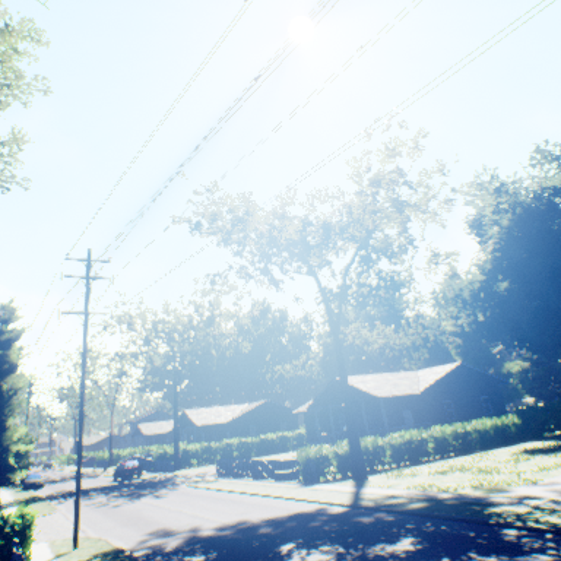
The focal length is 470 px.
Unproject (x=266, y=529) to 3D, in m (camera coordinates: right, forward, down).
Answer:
(-0.55, 18.79, 8.83)

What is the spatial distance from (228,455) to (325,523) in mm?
45192

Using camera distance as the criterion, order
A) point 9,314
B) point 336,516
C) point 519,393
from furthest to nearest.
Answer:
point 519,393, point 9,314, point 336,516

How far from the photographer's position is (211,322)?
57.5 meters

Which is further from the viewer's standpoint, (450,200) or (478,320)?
(478,320)

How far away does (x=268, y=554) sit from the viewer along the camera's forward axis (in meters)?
15.3

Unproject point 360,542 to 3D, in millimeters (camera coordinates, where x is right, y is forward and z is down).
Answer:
(2316, 15326, 7509)

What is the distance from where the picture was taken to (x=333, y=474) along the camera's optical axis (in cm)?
3080

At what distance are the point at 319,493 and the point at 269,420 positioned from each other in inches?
1853

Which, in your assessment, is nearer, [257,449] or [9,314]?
[9,314]

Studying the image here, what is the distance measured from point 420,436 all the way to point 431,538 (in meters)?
21.3

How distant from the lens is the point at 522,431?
40.1m

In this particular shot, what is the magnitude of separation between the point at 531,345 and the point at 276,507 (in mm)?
31678

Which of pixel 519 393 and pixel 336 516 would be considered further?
pixel 519 393

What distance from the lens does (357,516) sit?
62.9 ft

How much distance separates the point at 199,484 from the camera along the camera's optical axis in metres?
36.8

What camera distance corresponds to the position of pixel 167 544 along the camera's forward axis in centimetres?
1848

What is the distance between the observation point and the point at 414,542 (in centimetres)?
1461

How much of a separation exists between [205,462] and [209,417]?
618 centimetres

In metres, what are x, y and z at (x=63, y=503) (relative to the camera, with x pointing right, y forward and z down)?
(-15.88, 36.74, 15.76)

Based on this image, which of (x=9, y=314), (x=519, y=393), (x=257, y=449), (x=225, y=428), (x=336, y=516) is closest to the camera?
(x=336, y=516)

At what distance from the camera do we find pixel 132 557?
54.5 feet

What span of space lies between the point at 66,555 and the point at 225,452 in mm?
44567
